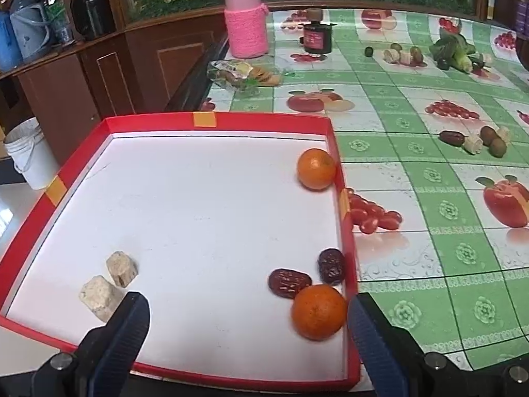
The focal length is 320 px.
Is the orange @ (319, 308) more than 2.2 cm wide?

yes

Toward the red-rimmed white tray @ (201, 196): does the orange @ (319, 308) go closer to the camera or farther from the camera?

farther

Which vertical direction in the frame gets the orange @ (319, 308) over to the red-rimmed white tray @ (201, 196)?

up

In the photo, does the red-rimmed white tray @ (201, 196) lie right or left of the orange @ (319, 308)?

left

